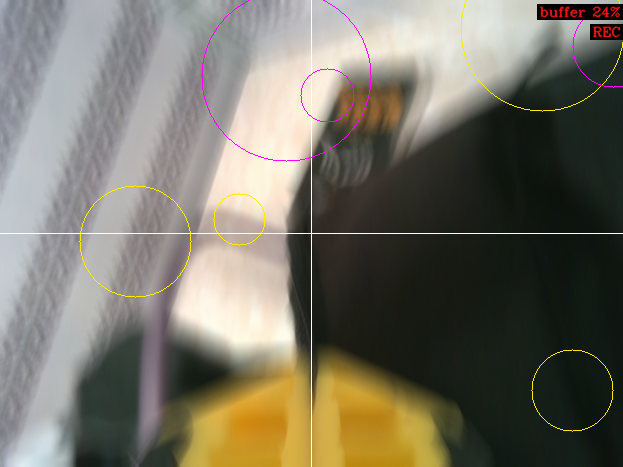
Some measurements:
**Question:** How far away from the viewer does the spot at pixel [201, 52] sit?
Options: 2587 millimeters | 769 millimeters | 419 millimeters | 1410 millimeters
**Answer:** 769 millimeters

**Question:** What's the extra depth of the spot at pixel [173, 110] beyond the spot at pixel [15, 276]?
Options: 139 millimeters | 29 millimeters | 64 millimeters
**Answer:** 139 millimeters

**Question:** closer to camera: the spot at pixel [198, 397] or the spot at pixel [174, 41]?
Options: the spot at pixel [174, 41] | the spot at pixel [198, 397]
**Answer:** the spot at pixel [198, 397]

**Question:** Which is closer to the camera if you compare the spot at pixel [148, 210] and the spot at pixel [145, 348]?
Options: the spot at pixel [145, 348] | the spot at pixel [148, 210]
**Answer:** the spot at pixel [145, 348]

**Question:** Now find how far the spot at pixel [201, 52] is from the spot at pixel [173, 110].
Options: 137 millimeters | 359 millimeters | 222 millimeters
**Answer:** 137 millimeters

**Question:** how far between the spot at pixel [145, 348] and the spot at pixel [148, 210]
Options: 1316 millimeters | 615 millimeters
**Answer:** 615 millimeters

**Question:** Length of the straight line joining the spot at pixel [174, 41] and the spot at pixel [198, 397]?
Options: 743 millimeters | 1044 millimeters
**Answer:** 743 millimeters

